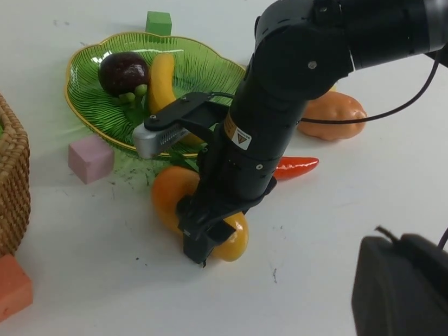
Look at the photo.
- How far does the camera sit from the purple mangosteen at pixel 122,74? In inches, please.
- I'd estimate 23.0 in.
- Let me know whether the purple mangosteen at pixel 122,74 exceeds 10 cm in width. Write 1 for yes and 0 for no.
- 0
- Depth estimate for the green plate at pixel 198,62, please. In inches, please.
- Its depth is about 26.7 in.
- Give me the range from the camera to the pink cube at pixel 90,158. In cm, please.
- Estimated at 50.2 cm.
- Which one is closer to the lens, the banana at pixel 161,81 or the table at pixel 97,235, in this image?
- The table is closer to the camera.
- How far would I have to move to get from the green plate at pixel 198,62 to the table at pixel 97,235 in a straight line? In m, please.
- Around 0.300 m.
